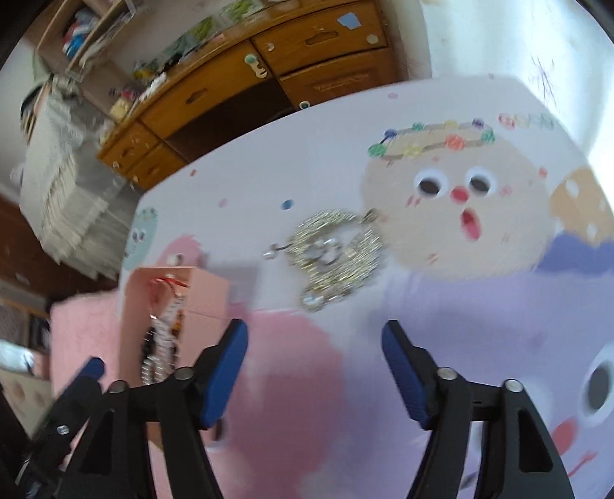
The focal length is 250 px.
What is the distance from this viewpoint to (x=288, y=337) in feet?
0.592

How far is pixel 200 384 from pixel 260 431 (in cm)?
13.7

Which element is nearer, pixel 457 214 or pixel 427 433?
pixel 427 433

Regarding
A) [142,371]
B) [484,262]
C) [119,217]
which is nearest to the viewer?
[484,262]

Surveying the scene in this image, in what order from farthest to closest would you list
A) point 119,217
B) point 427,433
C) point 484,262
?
point 119,217 → point 484,262 → point 427,433

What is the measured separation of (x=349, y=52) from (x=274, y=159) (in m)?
0.533

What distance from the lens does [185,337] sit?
0.558 ft

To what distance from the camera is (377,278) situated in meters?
0.170

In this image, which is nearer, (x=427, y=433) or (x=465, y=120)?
(x=427, y=433)

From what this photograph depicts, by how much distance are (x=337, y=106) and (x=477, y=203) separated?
0.642 ft

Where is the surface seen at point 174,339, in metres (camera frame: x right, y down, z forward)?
(-0.106, 0.069, 0.166)

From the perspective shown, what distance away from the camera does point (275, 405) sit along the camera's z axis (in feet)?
0.534

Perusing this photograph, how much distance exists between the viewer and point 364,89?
2.036ft

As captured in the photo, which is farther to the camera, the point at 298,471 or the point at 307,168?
the point at 307,168

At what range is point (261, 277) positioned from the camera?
211mm

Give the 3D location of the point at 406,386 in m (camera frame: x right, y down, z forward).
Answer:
(0.036, 0.049, 0.073)

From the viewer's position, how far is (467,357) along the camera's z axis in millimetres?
124

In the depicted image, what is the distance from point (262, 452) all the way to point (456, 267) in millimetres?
210

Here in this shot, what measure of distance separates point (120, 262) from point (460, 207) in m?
1.870

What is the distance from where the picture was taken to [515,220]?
5.43 inches

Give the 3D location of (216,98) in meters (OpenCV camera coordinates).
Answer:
(-0.286, -0.478, 0.637)

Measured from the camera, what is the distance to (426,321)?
0.145 metres

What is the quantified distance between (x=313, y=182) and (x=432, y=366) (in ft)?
0.623
